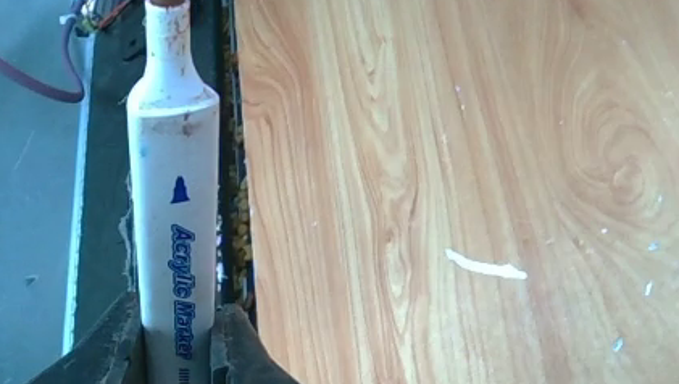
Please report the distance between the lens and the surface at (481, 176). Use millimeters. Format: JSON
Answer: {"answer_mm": 295}
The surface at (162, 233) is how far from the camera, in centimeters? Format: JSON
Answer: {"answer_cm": 10.1}
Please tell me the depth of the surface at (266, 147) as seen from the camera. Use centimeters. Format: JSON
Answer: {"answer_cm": 37.0}
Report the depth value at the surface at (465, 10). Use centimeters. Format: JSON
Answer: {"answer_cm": 33.2}
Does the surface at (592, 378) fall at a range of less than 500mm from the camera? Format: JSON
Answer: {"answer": true}
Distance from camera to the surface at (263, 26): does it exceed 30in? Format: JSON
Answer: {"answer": false}
